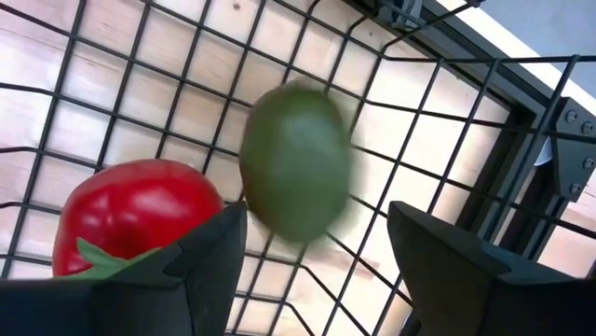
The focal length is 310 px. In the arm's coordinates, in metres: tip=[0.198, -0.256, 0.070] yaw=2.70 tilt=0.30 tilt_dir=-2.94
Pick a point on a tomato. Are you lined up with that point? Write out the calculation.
Tomato: at (135, 217)
Spot straight below the gripper: (282, 174)
Offset right in the picture ≈ -0.068 m
Offset up in the picture ≈ 0.000 m
Picture right, in the arm's axes = (cos(yaw), sin(yaw)) = (cos(2.70), sin(2.70)) = (-0.904, 0.427)
Picture up, in the arm's axes = (-sin(yaw), cos(yaw)) = (-0.427, -0.904)
Move = offset right × picture right + offset up × picture up = -0.068 × (-0.904, 0.427) + 0.000 × (-0.427, -0.904) = (0.061, -0.029) m
New position = tip + move = (0.198, -0.256) + (0.061, -0.029) = (0.259, -0.285) m
Length of the move = √(0.061² + (-0.029)²) = 0.068 m
Lined up (within 0.02 m)? 0.068 ≥ 0.02, so no
